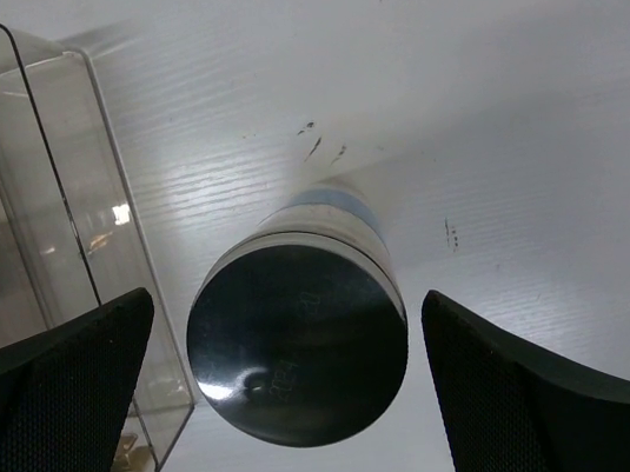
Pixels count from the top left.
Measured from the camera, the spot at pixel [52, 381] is 91 millimeters away.
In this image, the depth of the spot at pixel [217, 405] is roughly 122 millimeters.
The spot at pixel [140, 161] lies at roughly 262 millimeters from the camera.
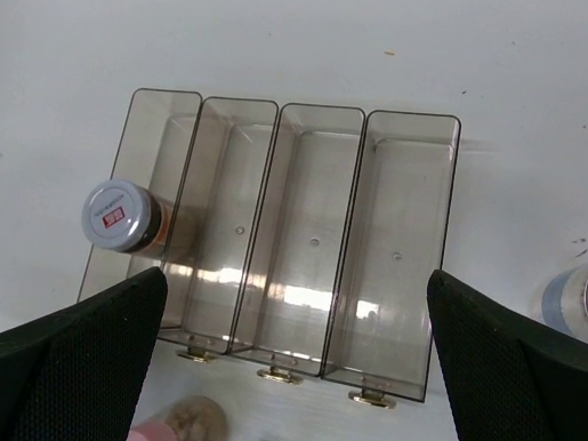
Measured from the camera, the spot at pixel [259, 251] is 446 millimeters away.
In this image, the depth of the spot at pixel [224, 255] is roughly 456 millimeters.
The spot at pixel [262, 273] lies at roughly 441 millimeters from the camera.
